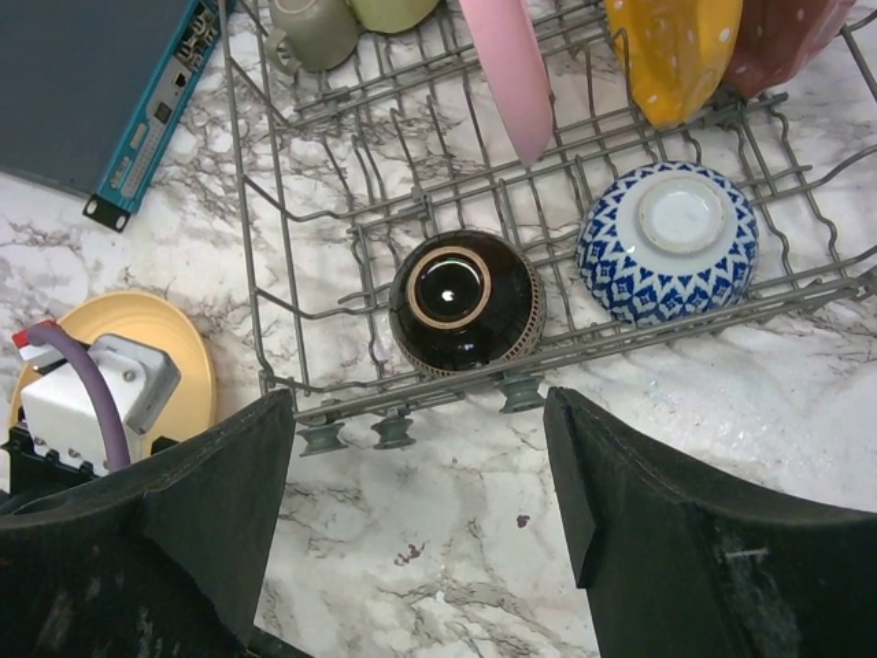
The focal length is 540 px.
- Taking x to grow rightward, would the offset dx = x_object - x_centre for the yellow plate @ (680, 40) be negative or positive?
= positive
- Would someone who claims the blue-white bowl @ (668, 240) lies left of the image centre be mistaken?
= yes
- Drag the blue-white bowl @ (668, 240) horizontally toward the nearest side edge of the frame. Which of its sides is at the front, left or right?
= right
